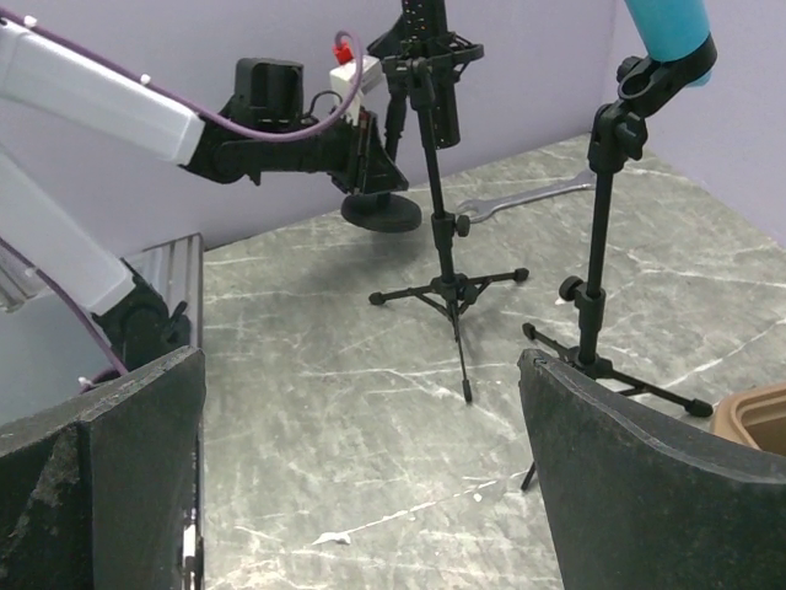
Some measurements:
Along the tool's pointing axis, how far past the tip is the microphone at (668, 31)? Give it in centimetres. 20.8 centimetres from the fingertips.
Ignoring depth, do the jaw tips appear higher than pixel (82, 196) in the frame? No.
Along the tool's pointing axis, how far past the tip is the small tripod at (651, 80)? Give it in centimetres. 20.7 centimetres from the fingertips.
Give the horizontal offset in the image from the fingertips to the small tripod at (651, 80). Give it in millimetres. Roughly 160 millimetres right for the small tripod at (651, 80).
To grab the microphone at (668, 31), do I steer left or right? Easy: right.
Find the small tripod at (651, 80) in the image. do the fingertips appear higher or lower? In the image, the fingertips appear lower than the small tripod at (651, 80).
